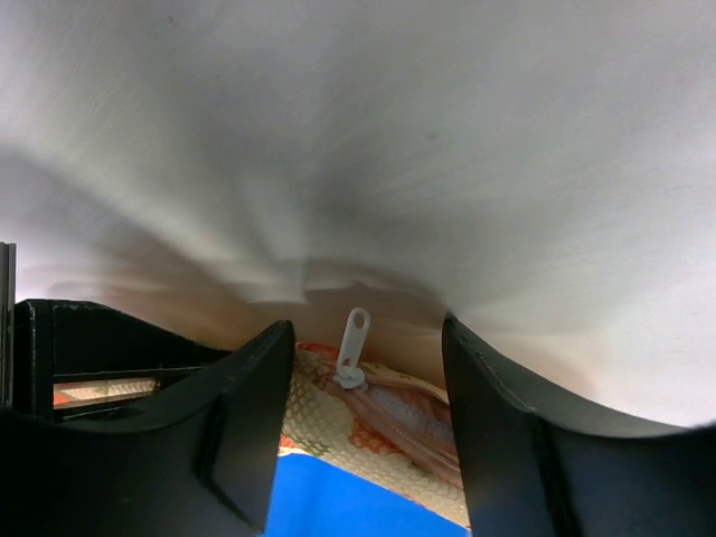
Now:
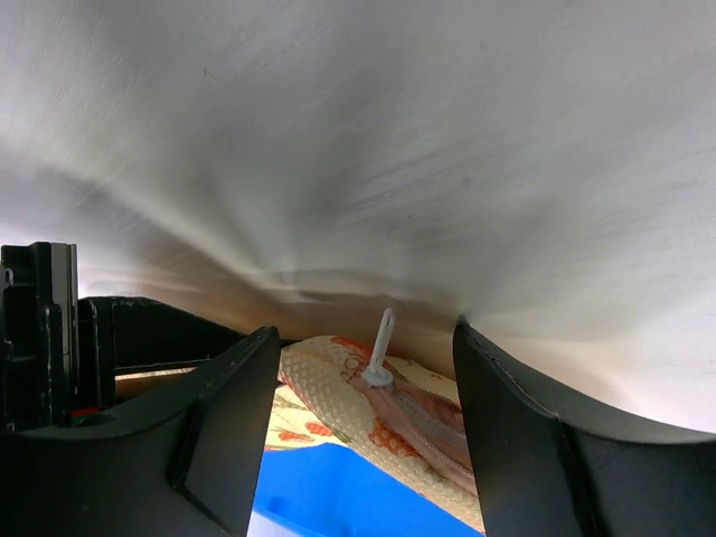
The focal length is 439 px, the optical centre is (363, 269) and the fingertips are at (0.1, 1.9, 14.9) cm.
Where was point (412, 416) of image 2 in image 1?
[391, 412]
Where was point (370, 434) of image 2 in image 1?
[350, 436]
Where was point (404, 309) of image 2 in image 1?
[390, 306]
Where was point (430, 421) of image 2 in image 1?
[412, 414]
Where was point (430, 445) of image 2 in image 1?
[412, 440]
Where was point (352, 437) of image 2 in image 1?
[330, 445]
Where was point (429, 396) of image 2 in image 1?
[412, 389]
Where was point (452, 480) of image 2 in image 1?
[436, 474]
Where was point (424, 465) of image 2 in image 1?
[407, 461]
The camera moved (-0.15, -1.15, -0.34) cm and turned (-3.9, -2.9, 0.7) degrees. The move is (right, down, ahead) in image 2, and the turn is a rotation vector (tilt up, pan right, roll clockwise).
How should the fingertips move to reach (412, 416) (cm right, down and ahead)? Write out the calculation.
Same point in image 1: (391, 412)
Lens distortion: small
Corrected for the turn = (391, 412) rotated by (3.9, 2.9, -0.7) degrees = (414, 380)
Shift in y = 380 − 416 = -36 px
Pixels from centre = 380 − 269 = 111 px
Depth = (focal length × move down − pixels from centre × move ahead) / shift = (439 × (-1.15) − 111 × (-0.34)) / (-36) = (-504.85 − (-37.74)) / (-36) = -467.11 / (-36) = 13.0 cm
Right of the camera = (x − centre x) × depth / focal length = (412 − 363) × 13.0 / 439 = 1.5 cm
Down from the camera = (y − centre y) × depth / focal length = (416 − 269) × 13.0 / 439 = 4.4 cm
From the fingertips = (right, down, depth) − fingertips = (1.5, 4.4, 13.0) − (0.1, 1.9, 14.9) = (1.4, 2.5, -1.9) cm
Between the fingers? maybe
